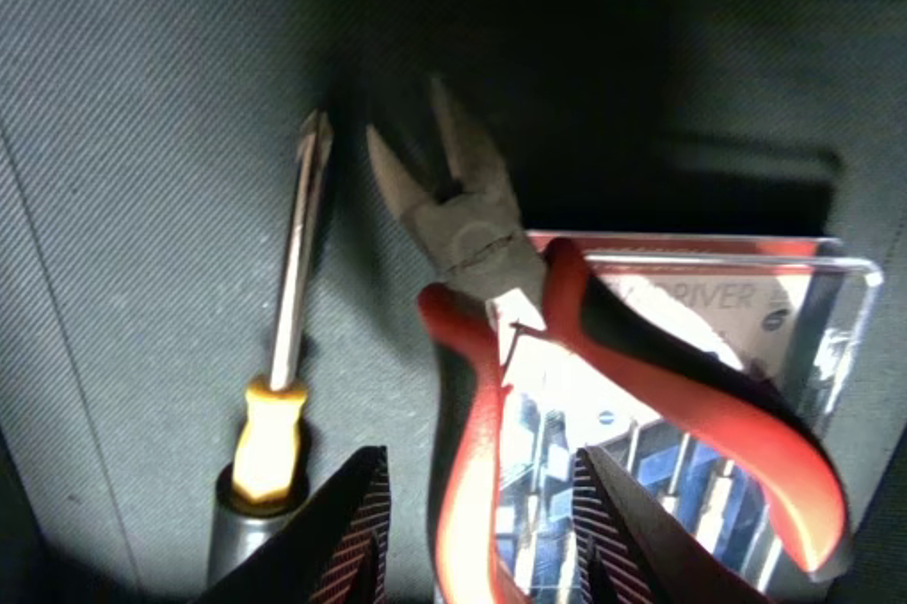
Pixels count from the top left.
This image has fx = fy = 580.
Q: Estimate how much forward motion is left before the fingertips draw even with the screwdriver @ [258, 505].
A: 12 mm
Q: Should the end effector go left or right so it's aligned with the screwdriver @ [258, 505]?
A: Left
